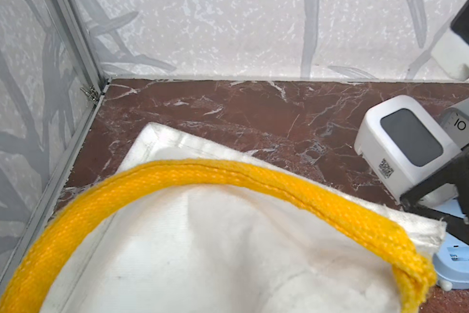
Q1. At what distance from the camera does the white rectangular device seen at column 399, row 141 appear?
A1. Around 0.281 m

